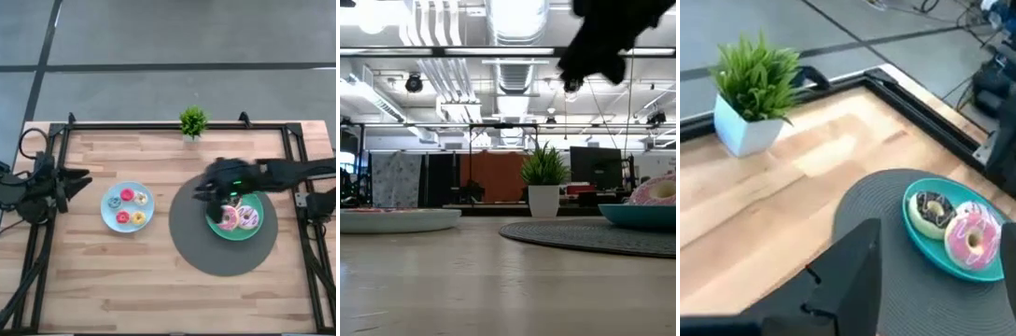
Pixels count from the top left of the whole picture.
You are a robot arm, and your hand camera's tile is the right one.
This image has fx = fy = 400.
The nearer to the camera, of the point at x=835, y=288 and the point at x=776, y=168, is the point at x=835, y=288.
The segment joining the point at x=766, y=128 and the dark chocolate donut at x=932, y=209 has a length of 24.8 centimetres.
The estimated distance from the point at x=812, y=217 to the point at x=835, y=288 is 43.6 centimetres.
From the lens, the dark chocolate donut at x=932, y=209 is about 54.5 centimetres away.
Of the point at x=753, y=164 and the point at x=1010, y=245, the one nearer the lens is the point at x=1010, y=245.
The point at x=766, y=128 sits 54.4 centimetres from the camera.
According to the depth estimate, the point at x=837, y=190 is 54.7 centimetres from the camera.
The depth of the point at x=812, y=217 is 50.0 centimetres.
